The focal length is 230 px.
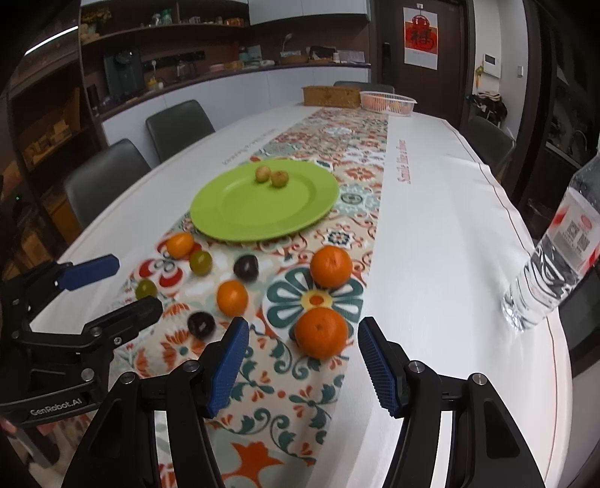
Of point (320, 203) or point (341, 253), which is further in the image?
point (320, 203)

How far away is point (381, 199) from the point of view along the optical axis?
327 millimetres

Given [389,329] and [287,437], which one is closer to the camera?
[287,437]

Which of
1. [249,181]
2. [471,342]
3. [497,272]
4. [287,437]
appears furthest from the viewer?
[249,181]

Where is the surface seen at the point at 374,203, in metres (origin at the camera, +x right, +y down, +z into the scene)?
(0.103, -0.080, 0.318)

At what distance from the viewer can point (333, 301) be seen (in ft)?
0.69

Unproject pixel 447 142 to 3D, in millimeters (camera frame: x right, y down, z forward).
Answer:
(453, -363, 557)

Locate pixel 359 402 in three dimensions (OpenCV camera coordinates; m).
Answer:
(0.043, 0.109, 0.148)

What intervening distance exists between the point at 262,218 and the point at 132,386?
0.26 meters

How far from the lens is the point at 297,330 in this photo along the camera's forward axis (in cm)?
17.0

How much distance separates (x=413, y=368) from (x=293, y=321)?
13.7 cm

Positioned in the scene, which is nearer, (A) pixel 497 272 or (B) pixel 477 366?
(B) pixel 477 366

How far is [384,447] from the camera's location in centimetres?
12.0

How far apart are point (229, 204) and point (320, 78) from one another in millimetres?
1830

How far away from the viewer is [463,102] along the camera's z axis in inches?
54.61

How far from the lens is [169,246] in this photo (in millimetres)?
249

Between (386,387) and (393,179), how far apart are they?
1.226 feet

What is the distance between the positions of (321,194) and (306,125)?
461 millimetres

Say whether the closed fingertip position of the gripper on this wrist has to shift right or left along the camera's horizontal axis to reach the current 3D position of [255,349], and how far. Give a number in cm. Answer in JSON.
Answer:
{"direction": "left", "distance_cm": 4.2}

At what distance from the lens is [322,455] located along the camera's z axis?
12.1cm

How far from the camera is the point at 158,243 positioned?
0.29 metres

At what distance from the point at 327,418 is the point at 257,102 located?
6.657 feet

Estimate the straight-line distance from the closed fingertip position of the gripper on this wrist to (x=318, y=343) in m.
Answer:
0.04

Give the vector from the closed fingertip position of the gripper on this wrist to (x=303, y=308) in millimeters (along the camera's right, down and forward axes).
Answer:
(-1, 9, 79)

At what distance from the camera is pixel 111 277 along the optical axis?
0.25m

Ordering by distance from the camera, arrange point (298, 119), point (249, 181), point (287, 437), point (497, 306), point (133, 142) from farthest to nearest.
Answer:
point (133, 142) > point (298, 119) > point (249, 181) > point (497, 306) > point (287, 437)

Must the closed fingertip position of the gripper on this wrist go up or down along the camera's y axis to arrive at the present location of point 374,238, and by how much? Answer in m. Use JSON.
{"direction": "up", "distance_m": 0.060}
